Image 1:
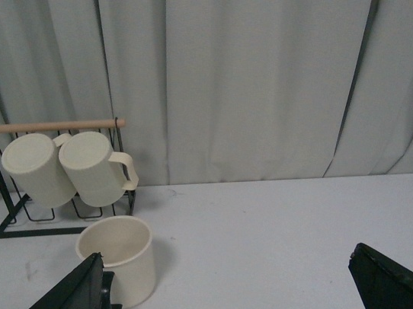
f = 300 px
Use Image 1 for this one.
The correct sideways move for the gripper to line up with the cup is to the left.
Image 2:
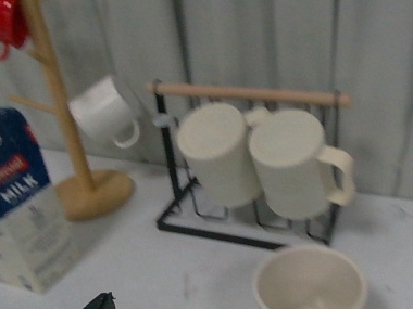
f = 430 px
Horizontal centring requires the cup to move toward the left.
